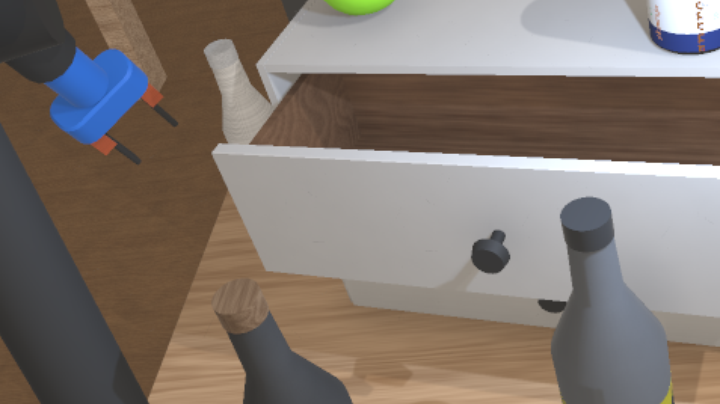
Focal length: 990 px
The spot at pixel (390,207) lies at roughly 736 mm from the camera.
Comparing how far the spot at pixel (538,249) and the spot at pixel (272,297) are from the camera, the farther is the spot at pixel (272,297).
In this image, the depth of the spot at pixel (338,82) is roughly 922 mm.
The distance separating the spot at pixel (538,249) and the spot at pixel (298,115) is roughly 264 mm.
